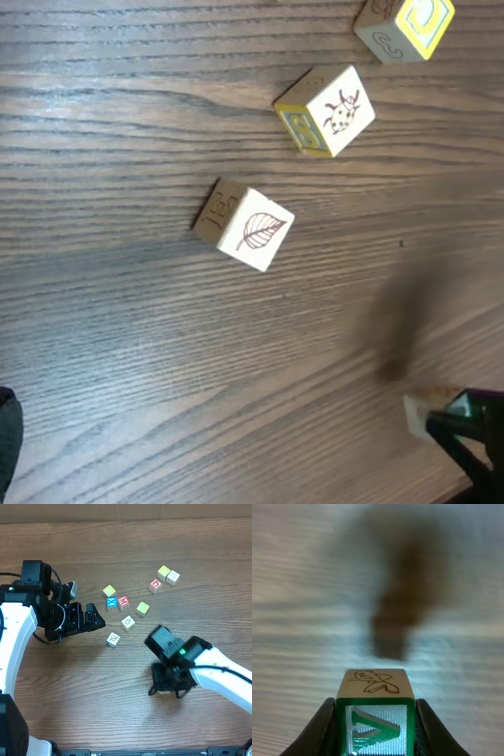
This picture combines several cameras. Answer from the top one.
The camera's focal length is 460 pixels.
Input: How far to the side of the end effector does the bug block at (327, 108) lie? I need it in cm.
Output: right 3.4 centimeters
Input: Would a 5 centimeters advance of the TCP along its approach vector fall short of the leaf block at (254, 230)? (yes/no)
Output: yes
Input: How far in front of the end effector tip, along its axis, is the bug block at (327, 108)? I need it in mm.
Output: 141 millimeters
